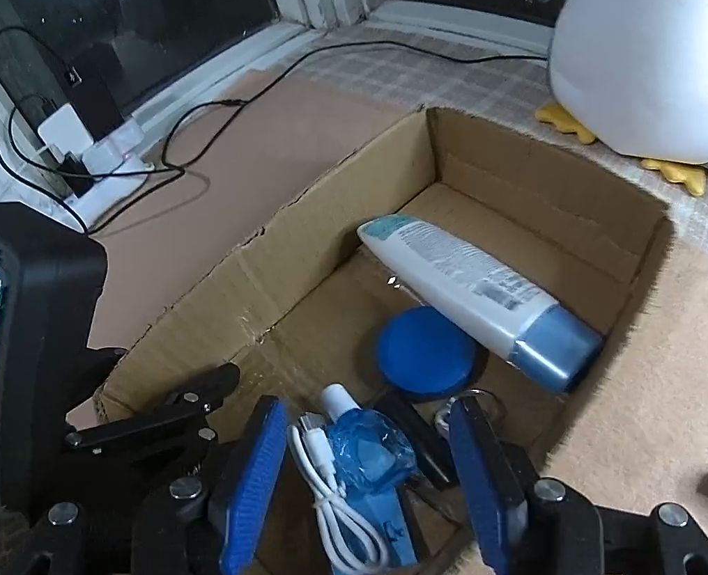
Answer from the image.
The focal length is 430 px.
Could you work out the distance between the surface at x=300, y=257 and the surface at x=275, y=534?
Answer:
Around 15.2cm, point to point.
Could you work out the distance between the surface at x=116, y=147 and the surface at x=288, y=262?
Answer:
Around 27.3cm, point to point.
Could you work out the distance between the surface at x=559, y=24 and the surface at x=169, y=224?
Answer:
Around 36.2cm, point to point.
Compare the depth of the surface at x=288, y=262 and the surface at x=364, y=546. Which is farther?
Answer:
Farther: the surface at x=288, y=262
What's the range from the camera to the surface at x=300, y=257?
Answer:
That's 24.5cm.
How far does the surface at x=116, y=147 lie from the point of view of this shot?
Answer:
Roughly 37.0cm.
Estimate the camera's range to the surface at x=169, y=224.
Answer:
Depth: 34.4cm.
